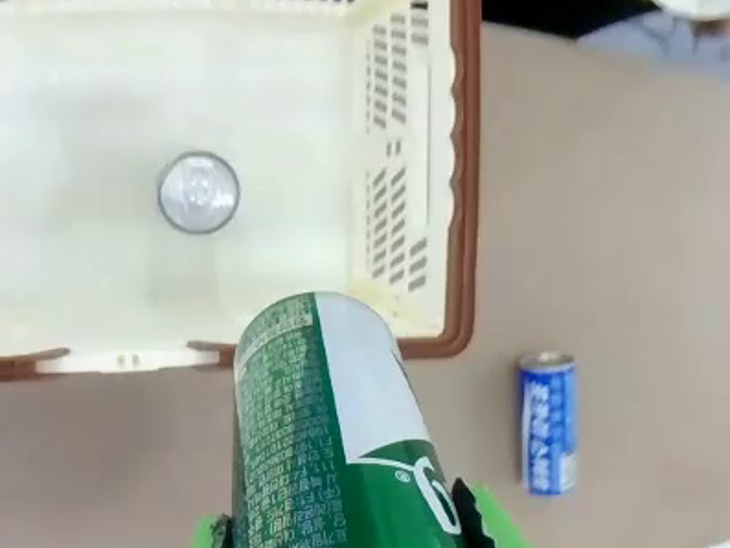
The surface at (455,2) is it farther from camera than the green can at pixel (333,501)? yes
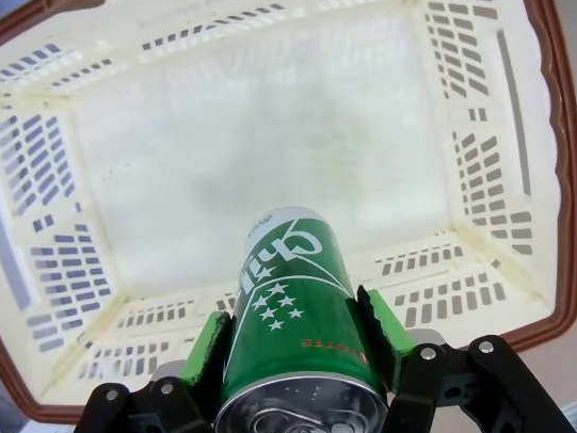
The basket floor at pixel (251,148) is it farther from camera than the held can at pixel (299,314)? yes
